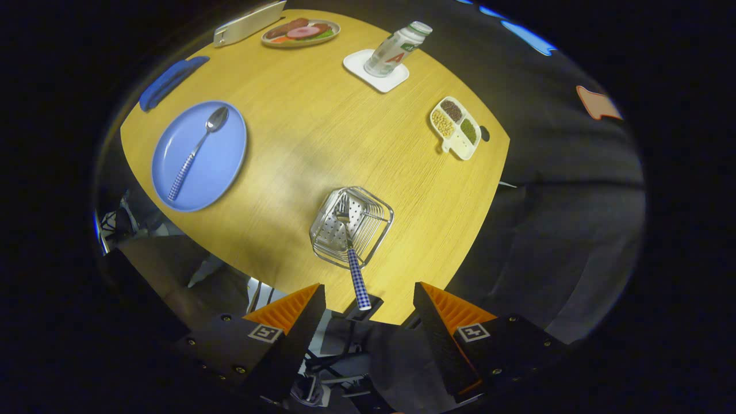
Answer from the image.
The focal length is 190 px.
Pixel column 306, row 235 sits 30 centimeters from the camera.
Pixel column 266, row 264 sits 27 centimeters from the camera.
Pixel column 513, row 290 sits 48 centimeters from the camera.
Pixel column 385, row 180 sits 34 centimeters from the camera.
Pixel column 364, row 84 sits 30 centimeters from the camera.
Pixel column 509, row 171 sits 61 centimeters from the camera.
